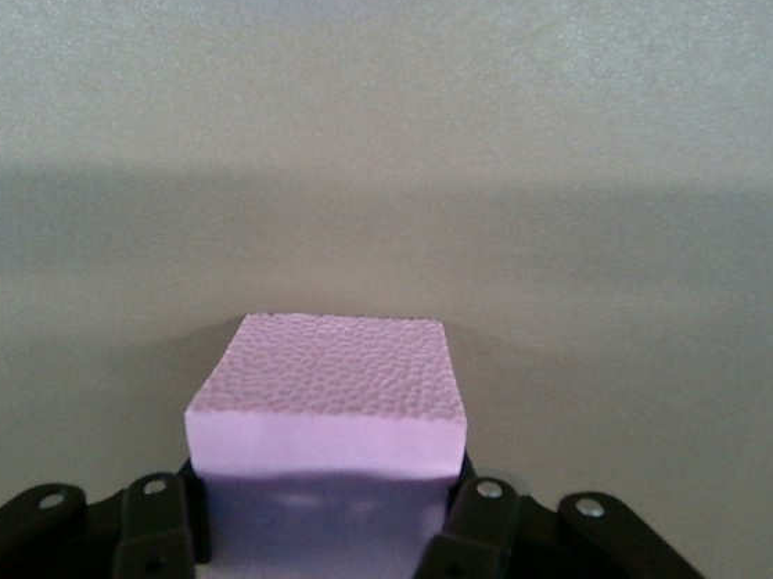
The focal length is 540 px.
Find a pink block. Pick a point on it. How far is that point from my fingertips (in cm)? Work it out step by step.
Where the fingertips would meet: at (337, 455), depth ≈ 16.4 cm
Pink block: at (326, 425), depth ≈ 11.1 cm
Forward = object depth − fingertip depth = 11.1 − 16.4 = -5.3 cm
Right of the fingertips ≈ 0.1 cm
Down from the fingertips ≈ -2.6 cm
Total distance = √(forward² + right² + down²) = √((-5.3)² + 0.1² + (-2.6)²) = 5.9 cm
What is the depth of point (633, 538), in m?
0.10
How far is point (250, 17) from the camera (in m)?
0.14
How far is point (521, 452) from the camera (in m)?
0.18
